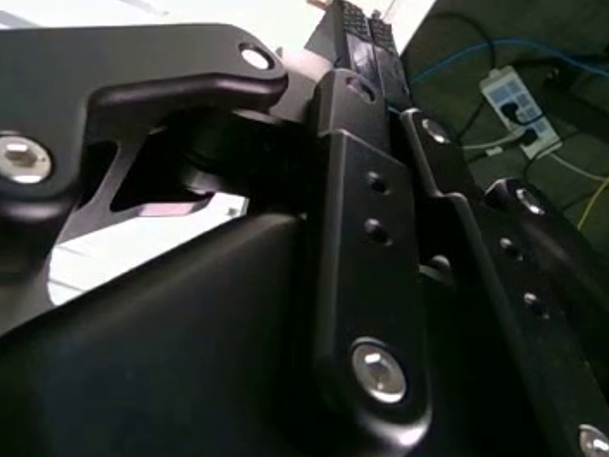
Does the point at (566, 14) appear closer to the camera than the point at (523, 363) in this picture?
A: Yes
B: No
B: No
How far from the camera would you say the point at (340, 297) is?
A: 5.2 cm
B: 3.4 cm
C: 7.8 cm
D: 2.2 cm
C: 7.8 cm
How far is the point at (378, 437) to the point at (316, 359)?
1.0 cm
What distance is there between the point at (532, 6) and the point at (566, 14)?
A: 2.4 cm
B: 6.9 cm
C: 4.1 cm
B: 6.9 cm
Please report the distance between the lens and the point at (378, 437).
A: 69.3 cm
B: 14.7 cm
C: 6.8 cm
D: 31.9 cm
C: 6.8 cm
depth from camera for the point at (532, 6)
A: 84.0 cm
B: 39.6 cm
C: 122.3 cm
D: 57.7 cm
C: 122.3 cm
